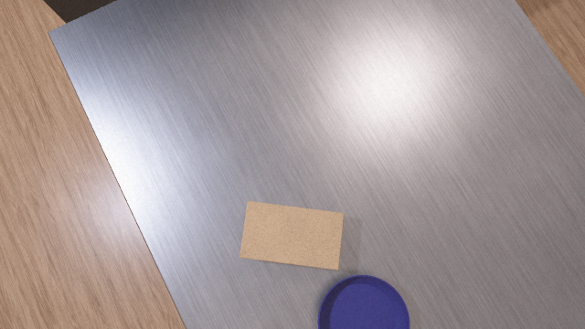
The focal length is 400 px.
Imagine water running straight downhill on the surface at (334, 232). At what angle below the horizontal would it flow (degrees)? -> Around 0 deg.
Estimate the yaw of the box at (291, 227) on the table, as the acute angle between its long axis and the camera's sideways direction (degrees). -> Around 7 deg.
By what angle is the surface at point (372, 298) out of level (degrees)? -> Around 0 deg.
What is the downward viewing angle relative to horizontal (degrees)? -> Around 79 deg.
